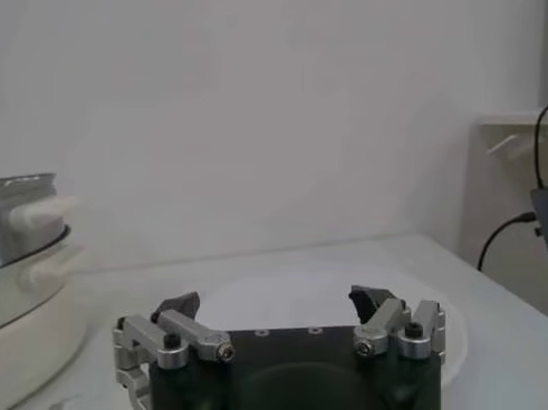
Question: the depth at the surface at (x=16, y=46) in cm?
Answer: I'd estimate 62 centimetres.

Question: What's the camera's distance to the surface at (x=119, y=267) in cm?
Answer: 72 centimetres or so.

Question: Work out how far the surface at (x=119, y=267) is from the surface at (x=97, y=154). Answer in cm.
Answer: I get 23 centimetres.

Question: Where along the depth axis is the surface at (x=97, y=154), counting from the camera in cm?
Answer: 66 centimetres.

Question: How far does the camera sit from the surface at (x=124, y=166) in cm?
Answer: It's 67 centimetres away.

